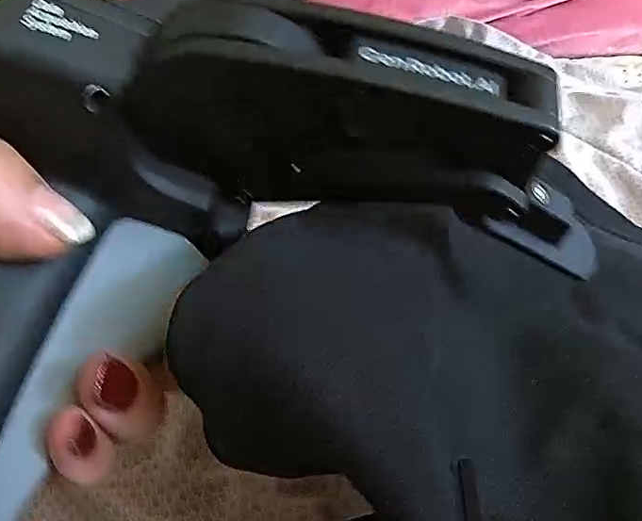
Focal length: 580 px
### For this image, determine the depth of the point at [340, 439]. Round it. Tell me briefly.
The z-distance from the camera to the point at [340, 439] is 10 cm.

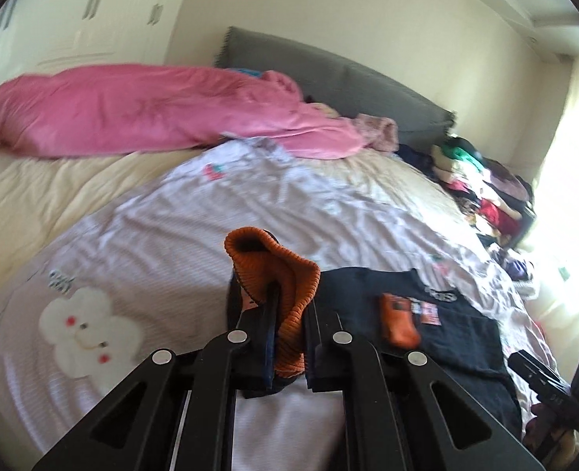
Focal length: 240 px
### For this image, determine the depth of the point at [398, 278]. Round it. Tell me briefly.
The z-distance from the camera to the point at [398, 278] is 40 cm.

